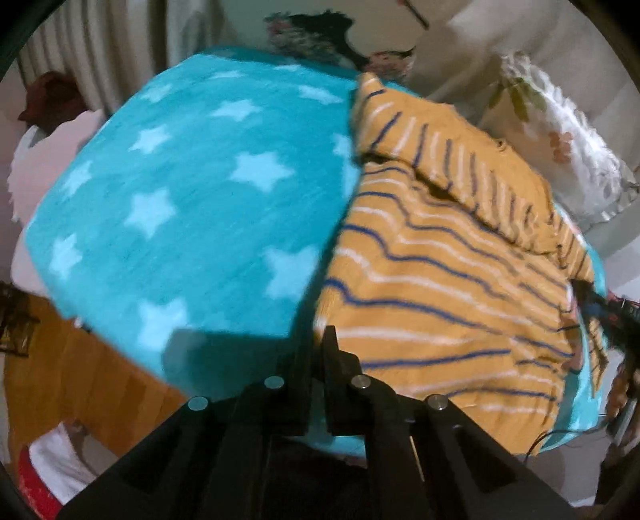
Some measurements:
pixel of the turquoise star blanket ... (192, 208)
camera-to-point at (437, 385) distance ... 150 millimetres.
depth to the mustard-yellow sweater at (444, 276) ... 195 millimetres.
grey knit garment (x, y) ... Can't see any grey knit garment.
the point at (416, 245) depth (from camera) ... 204 millimetres.
